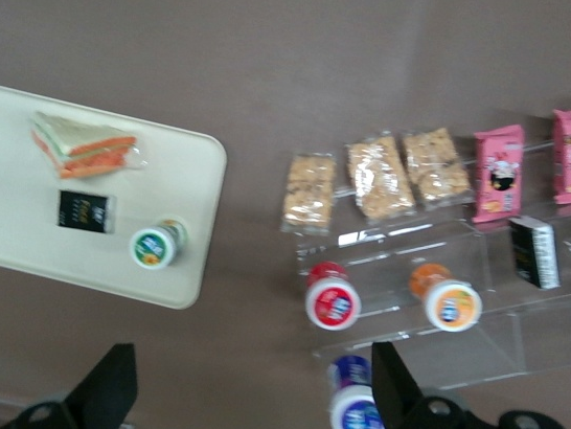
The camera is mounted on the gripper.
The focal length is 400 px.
Input: Which has the larger distance to the camera, the blue-lidded bottle at (355,408) or the tray at (6,239)?
Output: the tray
Input: Answer this for the image: pixel (498,159) closer to the camera than pixel (374,373)?
Output: No.
Input: How far is pixel (122,334) from me, looking through this camera?
Output: Pixel (122,334) sits about 63.1 centimeters away.
